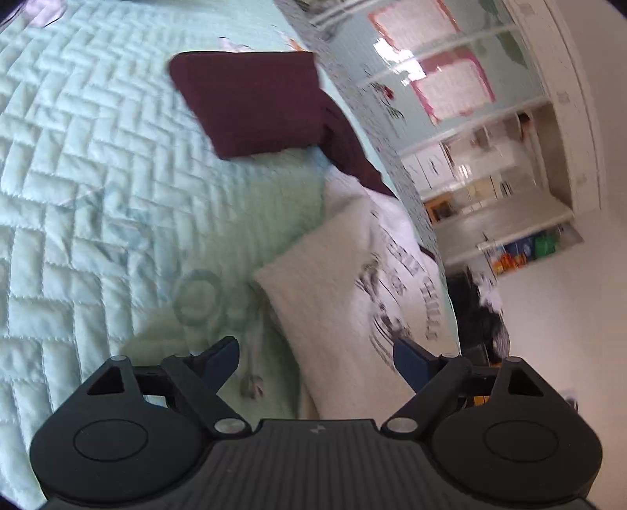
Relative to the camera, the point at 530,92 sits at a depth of 1.68 metres.
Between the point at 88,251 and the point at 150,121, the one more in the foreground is the point at 88,251.
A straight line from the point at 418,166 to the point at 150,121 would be 2.58 metres long.
